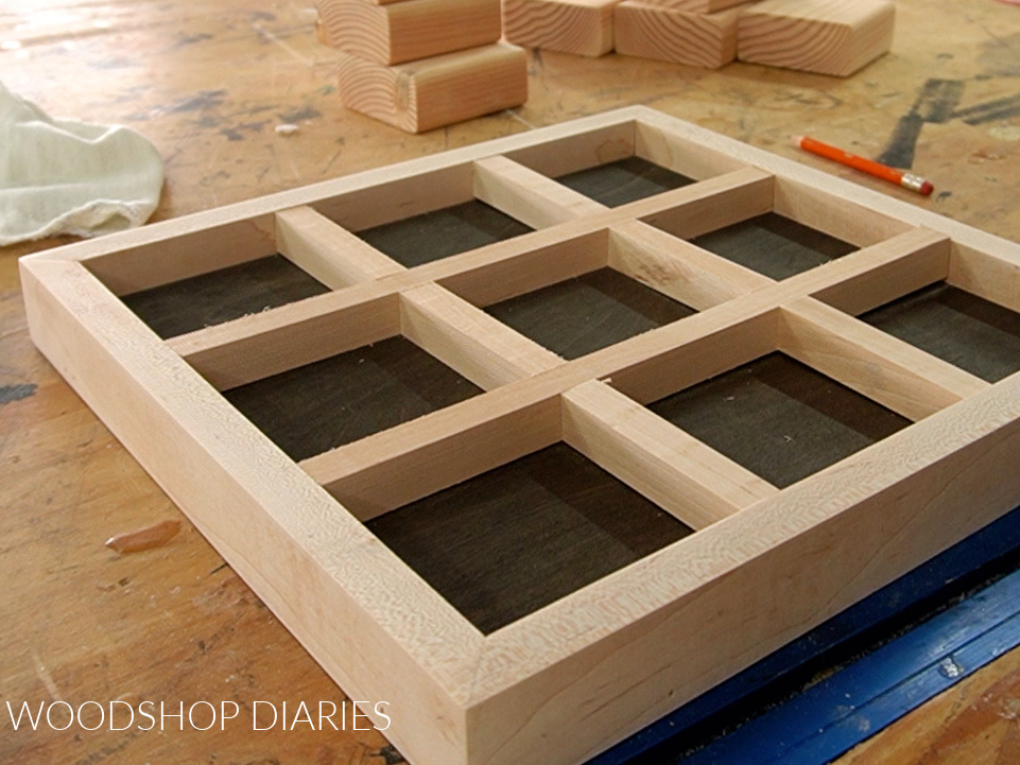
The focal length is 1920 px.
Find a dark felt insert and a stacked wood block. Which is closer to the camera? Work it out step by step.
Dark felt insert: at (525, 535), depth ~ 74.6 cm
Stacked wood block: at (816, 32), depth ~ 127.9 cm
Comparison: 74.6 < 127.9
Answer: dark felt insert
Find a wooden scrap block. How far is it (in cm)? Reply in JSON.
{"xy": [435, 86], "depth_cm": 115.8}
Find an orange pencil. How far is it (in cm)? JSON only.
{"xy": [865, 166], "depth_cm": 109.6}
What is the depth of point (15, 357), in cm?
89.0
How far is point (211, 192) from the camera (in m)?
1.068
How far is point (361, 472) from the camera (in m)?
0.740
